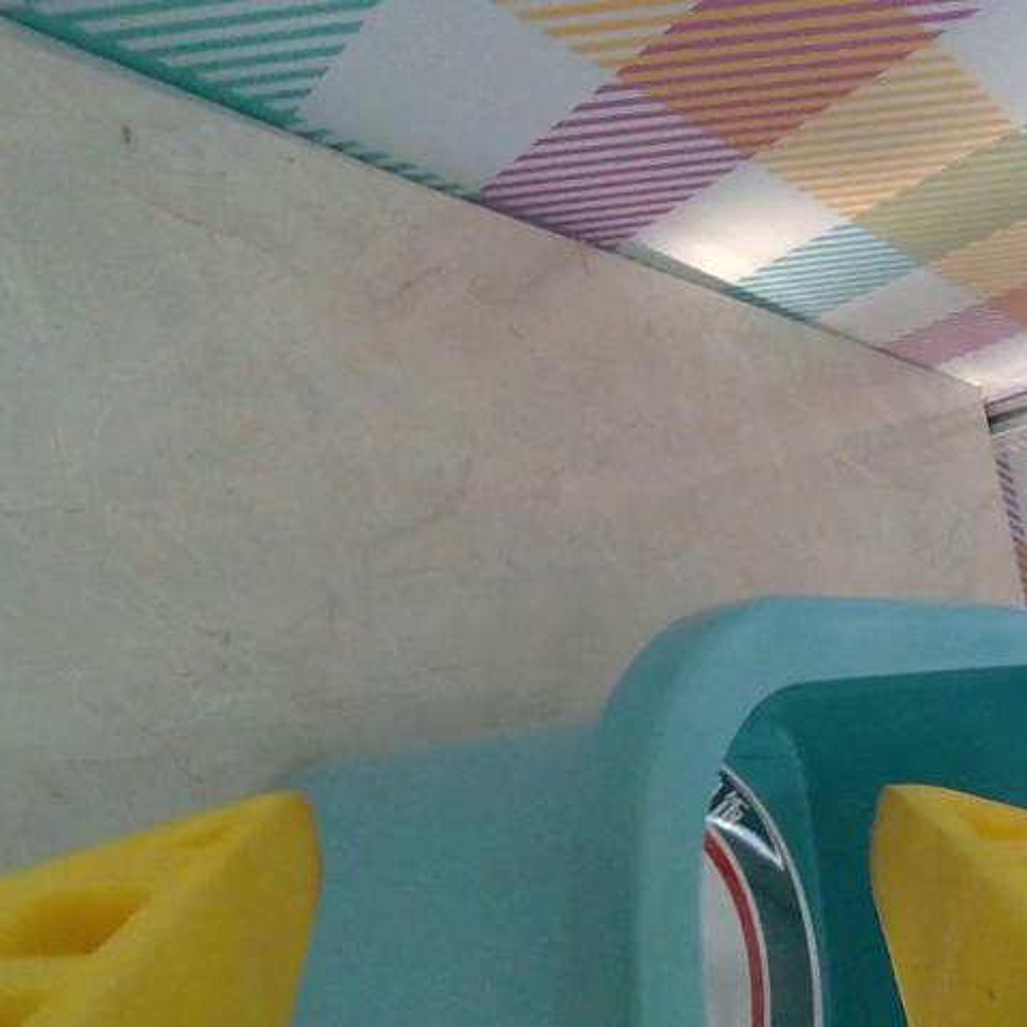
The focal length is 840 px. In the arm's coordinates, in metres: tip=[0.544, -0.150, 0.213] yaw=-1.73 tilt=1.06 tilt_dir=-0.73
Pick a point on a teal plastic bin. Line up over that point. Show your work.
Teal plastic bin: pixel (510, 886)
Where the gripper would land: (95, 840)
Error right in the picture ≈ 0.040 m
Error up in the picture ≈ -0.008 m
Picture right, in the arm's axes = (cos(yaw), sin(yaw)) = (cos(-1.73), sin(-1.73)) = (-0.159, -0.987)
Picture up, in the arm's axes = (-sin(yaw), cos(yaw)) = (0.987, -0.159)
Move = error right × picture right + error up × picture up = 0.040 × (-0.159, -0.987) + (-0.008) × (0.987, -0.159) = (-0.014, -0.038) m
Target = tip + move = (0.544, -0.150) + (-0.014, -0.038) = (0.530, -0.188) m
Distance to move = √((-0.014)² + (-0.038)²) = 0.040 m
Lined up already (within 0.02 m)? 0.040 ≥ 0.02, so no
